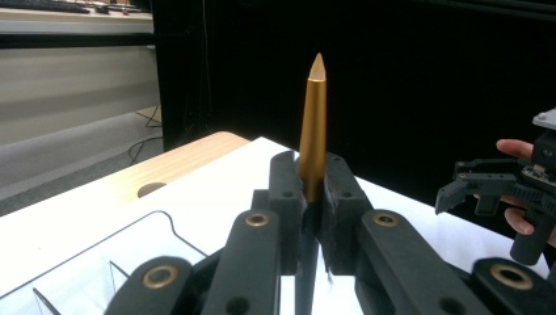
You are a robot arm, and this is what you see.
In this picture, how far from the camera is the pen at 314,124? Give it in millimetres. 85 mm
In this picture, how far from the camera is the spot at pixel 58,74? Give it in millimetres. 1203 mm
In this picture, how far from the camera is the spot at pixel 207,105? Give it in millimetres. 1445 mm
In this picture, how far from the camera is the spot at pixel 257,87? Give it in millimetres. 1264 mm
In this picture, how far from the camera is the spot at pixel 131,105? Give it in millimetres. 1565 mm
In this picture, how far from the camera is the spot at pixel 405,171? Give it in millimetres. 1013 mm
